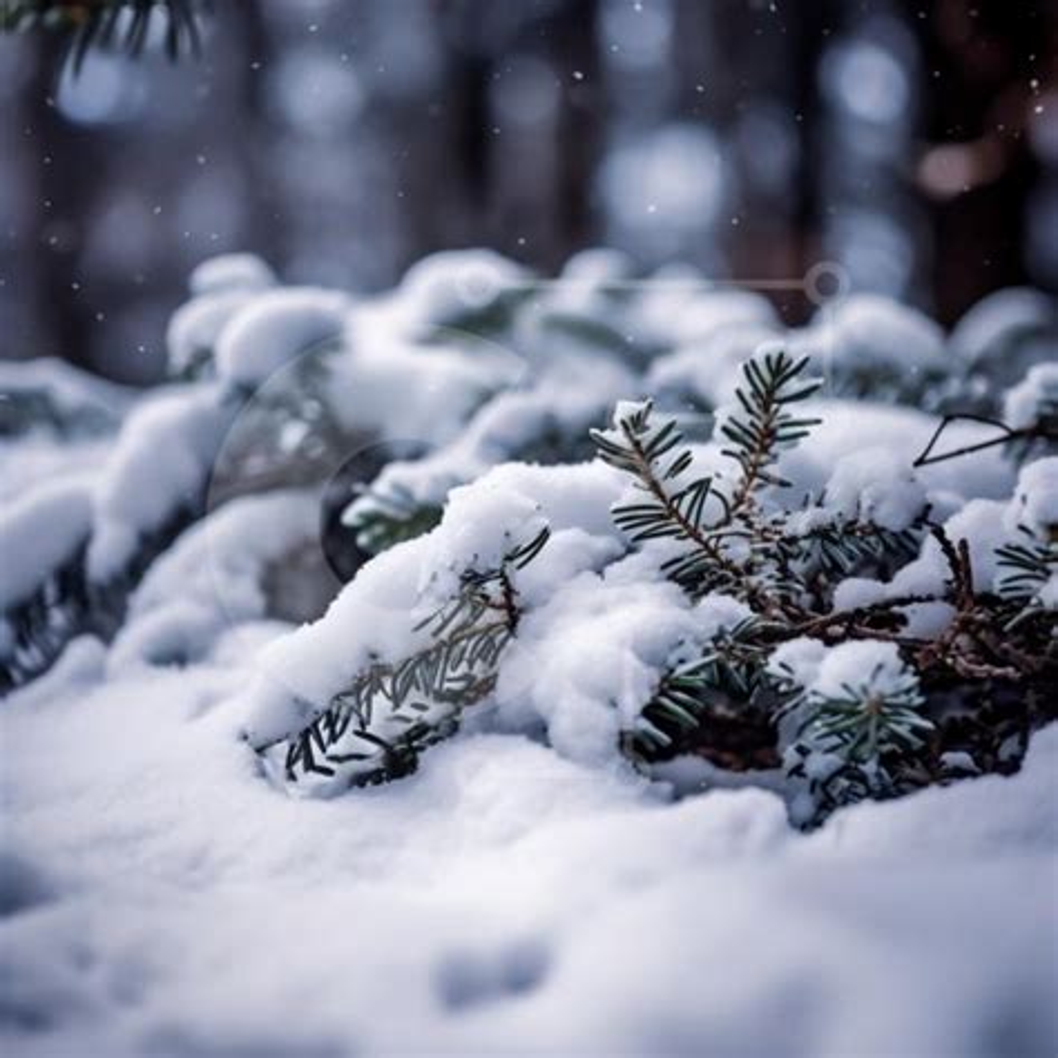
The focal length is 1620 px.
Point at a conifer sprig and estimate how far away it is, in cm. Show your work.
Location: (411, 688)
Opposite edges: (291, 786), (547, 539)
Size in pixels = sqrt((547 - 291)**2 + (786 - 539)**2) = 356 px
Actual size ~ 13.0 cm
Distance = focal length * actual size / size in pixels = 1620 * 13.0 / 356 = 59.2 cm
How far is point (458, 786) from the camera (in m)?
0.576
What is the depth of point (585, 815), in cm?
55.0
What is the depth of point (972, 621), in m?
0.557
